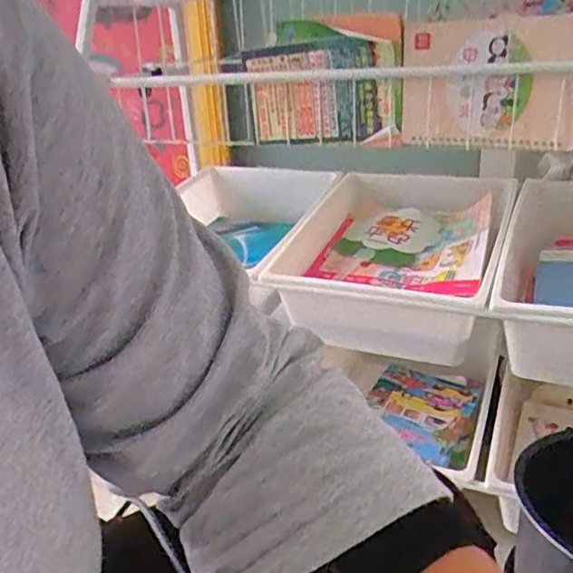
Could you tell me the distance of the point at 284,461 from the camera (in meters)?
0.24

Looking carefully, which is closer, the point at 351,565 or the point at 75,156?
the point at 75,156

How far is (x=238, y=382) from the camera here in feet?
0.81

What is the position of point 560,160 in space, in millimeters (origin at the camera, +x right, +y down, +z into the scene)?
(397, -183, 824)

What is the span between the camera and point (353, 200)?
3.306ft

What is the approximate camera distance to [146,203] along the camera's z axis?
21.7cm

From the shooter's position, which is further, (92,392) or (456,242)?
(456,242)

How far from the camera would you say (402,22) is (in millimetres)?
671

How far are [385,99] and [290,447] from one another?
57.1 centimetres

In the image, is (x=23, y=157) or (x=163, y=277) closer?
(x=23, y=157)

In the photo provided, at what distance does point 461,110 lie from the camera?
68.6cm

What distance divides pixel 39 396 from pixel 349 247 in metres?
0.71

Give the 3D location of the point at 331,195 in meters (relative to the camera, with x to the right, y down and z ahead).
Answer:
(0.081, -0.165, 1.030)

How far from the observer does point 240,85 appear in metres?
0.81

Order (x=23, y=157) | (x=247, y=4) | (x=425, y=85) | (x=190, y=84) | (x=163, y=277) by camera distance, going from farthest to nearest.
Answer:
(x=190, y=84) → (x=247, y=4) → (x=425, y=85) → (x=163, y=277) → (x=23, y=157)

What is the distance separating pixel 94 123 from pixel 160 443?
0.421ft

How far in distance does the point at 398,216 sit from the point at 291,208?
251mm

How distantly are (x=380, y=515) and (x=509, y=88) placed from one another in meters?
0.55

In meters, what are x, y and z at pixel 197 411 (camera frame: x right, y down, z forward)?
(-0.038, 0.052, 0.240)

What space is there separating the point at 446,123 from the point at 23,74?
603mm

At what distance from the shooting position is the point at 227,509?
0.823 feet

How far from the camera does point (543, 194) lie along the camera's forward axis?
93.8 cm

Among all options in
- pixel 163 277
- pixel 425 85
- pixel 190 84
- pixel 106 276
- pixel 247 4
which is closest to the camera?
pixel 106 276
